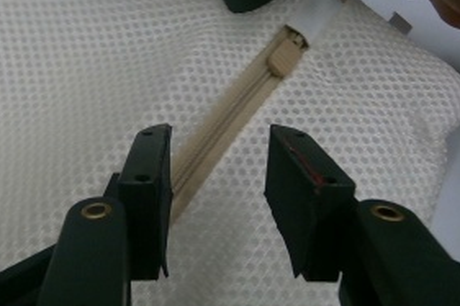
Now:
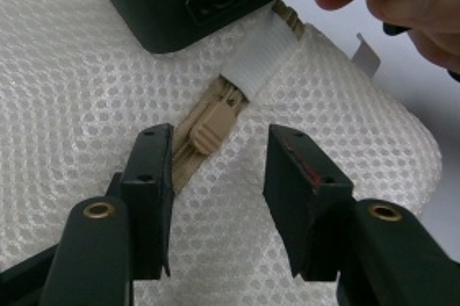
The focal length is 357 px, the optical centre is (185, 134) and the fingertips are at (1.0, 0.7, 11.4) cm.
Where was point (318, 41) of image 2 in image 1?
[358, 3]
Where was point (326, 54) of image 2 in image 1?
[366, 13]
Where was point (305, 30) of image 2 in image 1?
out of view
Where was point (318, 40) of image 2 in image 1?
[358, 2]
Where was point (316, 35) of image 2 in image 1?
[357, 0]
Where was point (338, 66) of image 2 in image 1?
[376, 22]
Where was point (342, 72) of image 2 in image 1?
[381, 27]
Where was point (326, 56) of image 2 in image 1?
[366, 14]
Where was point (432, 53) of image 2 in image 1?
[451, 17]
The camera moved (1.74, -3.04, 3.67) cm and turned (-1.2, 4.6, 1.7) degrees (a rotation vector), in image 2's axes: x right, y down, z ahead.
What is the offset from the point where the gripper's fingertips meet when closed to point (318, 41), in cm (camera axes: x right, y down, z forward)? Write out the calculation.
Match in image 1: (358, 3)
Lens distortion: small
Corrected for the turn = (358, 3) rotated by (1.2, -4.6, -1.7) degrees = (321, -5)
Disparity in y = -5 - 41 = -46 px
Pixels from centre = -5 - 134 = -139 px
Depth = (focal length * move down - pixels from centre * move ahead) / disparity = (357 * (-3.04) - (-139) * 3.67) / (-46) = (-1085.28 - (-510.13)) / (-46) = -575.15 / (-46) = 12.5 cm
Right of the camera = (x - centre x) * depth / focal length = (318 - 185) * 12.5 / 357 = 4.7 cm
Down from the camera = (y - centre y) * depth / focal length = (41 - 134) * 12.5 / 357 = -3.3 cm
From the fingertips = (right, down, depth) - fingertips = (4.7, -3.3, 12.5) - (1.0, 0.7, 11.4) = (3.7, -4.0, 1.1) cm
Between the fingers? no
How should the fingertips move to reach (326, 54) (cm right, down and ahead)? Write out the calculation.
Match in image 1: (366, 13)
Lens distortion: small
Corrected for the turn = (366, 13) rotated by (1.2, -4.6, -1.7) degrees = (329, 4)
Disparity in y = 4 - 54 = -50 px
Pixels from centre = 4 - 134 = -130 px
Depth = (focal length * move down - pixels from centre * move ahead) / disparity = (357 * (-3.04) - (-130) * 3.67) / (-50) = (-1085.28 - (-477.1)) / (-50) = -608.18 / (-50) = 12.2 cm
Right of the camera = (x - centre x) * depth / focal length = (326 - 185) * 12.2 / 357 = 4.8 cm
Down from the camera = (y - centre y) * depth / focal length = (54 - 134) * 12.2 / 357 = -2.7 cm
From the fingertips = (right, down, depth) - fingertips = (4.8, -2.7, 12.2) - (1.0, 0.7, 11.4) = (3.8, -3.4, 0.8) cm
Between the fingers? no
